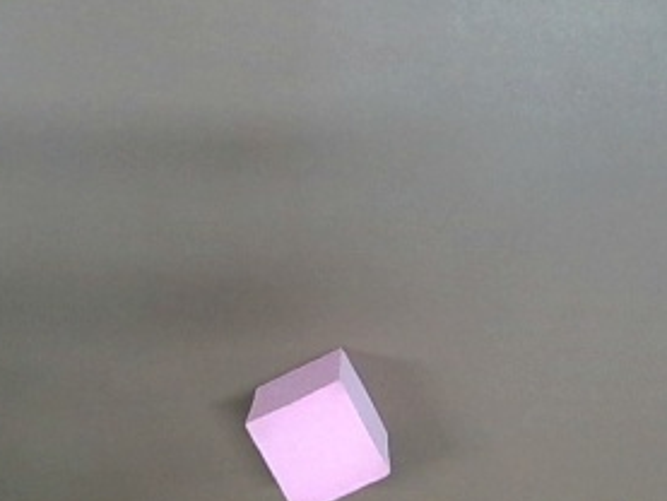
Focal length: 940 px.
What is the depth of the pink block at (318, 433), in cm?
54.1
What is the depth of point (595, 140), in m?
0.553
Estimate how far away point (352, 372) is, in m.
0.561
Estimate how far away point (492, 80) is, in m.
0.549
